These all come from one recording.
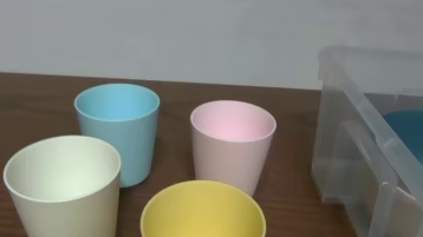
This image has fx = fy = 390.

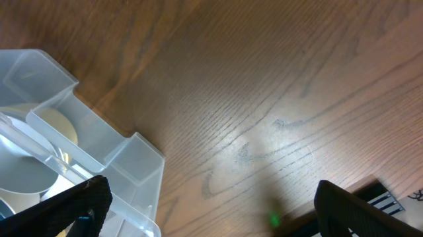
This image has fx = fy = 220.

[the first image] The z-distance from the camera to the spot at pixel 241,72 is 603 mm.
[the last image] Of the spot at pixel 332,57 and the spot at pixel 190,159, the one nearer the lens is the spot at pixel 332,57.
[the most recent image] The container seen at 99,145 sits 330 mm from the camera.
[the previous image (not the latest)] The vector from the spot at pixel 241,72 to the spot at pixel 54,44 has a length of 282 mm.
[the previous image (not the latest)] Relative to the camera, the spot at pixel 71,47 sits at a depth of 584 mm.
